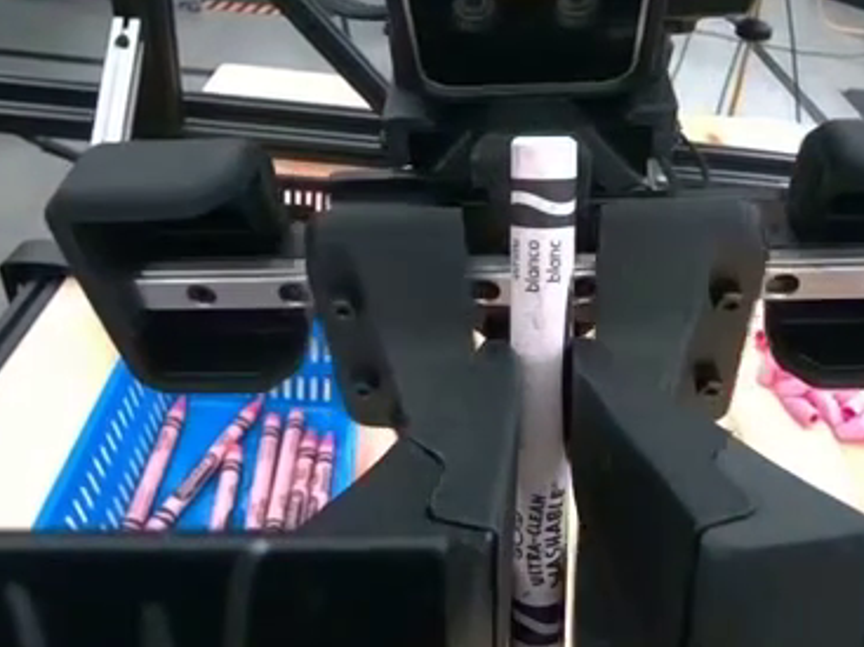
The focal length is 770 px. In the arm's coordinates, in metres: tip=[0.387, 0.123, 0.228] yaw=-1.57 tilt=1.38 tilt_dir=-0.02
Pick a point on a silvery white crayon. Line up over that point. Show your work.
Silvery white crayon: at (542, 154)
Where the gripper would land: (553, 367)
Error right in the picture ~ -0.006 m
Error up in the picture ~ 0.007 m
Picture right, in the arm's axes = (cos(yaw), sin(yaw)) = (cos(-1.57), sin(-1.57)) = (0.001, -1.000)
Picture up, in the arm's axes = (-sin(yaw), cos(yaw)) = (1.000, 0.001)
Move = error right * picture right + error up * picture up = -0.006 * (0.001, -1.000) + 0.007 * (1.000, 0.001) = (0.007, 0.006) m
Goal = tip + move = (0.387, 0.123) + (0.007, 0.006) = (0.394, 0.129) m
Distance to move = sqrt(0.007**2 + 0.006**2) = 0.009 m
Lined up to begin with (within 0.02 m)? 0.009 < 0.02, so yes
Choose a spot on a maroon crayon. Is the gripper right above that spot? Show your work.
Maroon crayon: at (297, 429)
Where the gripper would land: (553, 367)
Error right in the picture ~ -0.080 m
Error up in the picture ~ 0.197 m (measured parallel to the ground, though from here the point appears below the landing spot)
Picture right, in the arm's axes = (cos(yaw), sin(yaw)) = (cos(-1.57), sin(-1.57)) = (0.001, -1.000)
Picture up, in the arm's axes = (-sin(yaw), cos(yaw)) = (1.000, 0.001)
Move = error right * picture right + error up * picture up = -0.080 * (0.001, -1.000) + 0.197 * (1.000, 0.001) = (0.197, 0.080) m
Goal = tip + move = (0.387, 0.123) + (0.197, 0.080) = (0.584, 0.203) m
Distance to move = sqrt(0.197**2 + 0.080**2) = 0.213 m
Lined up (within 0.02 m)? 0.213 >= 0.02, so no
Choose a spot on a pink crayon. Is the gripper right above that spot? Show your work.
Pink crayon: at (140, 507)
Where the gripper would land: (553, 367)
Error right in the picture ~ -0.141 m
Error up in the picture ~ 0.143 m (measured parallel to the ground, though from here the point appears below the landing spot)
Picture right, in the arm's axes = (cos(yaw), sin(yaw)) = (cos(-1.57), sin(-1.57)) = (0.001, -1.000)
Picture up, in the arm's axes = (-sin(yaw), cos(yaw)) = (1.000, 0.001)
Move = error right * picture right + error up * picture up = -0.141 * (0.001, -1.000) + 0.143 * (1.000, 0.001) = (0.143, 0.141) m
Goal = tip + move = (0.387, 0.123) + (0.143, 0.141) = (0.530, 0.264) m
Distance to move = sqrt(0.143**2 + 0.141**2) = 0.201 m
Lined up (within 0.02 m)? 0.201 >= 0.02, so no
